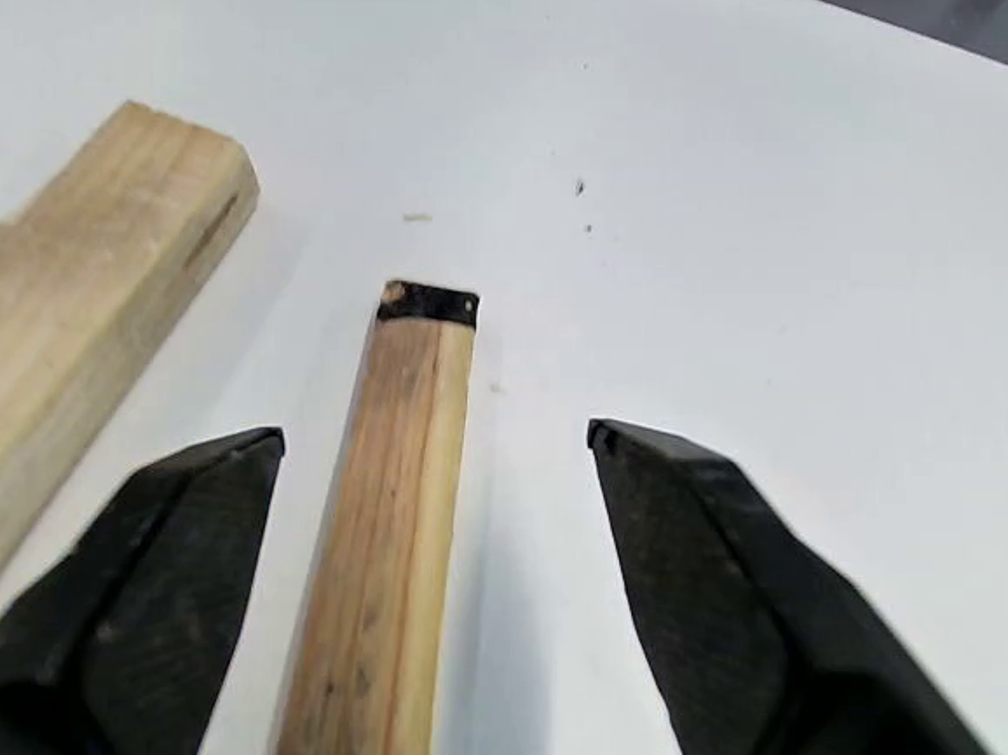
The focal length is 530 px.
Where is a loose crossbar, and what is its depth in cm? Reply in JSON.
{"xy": [384, 581], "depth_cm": 10.4}
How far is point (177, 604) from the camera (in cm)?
6.5
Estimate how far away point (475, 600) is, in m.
0.120
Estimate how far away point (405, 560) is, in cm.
10.6
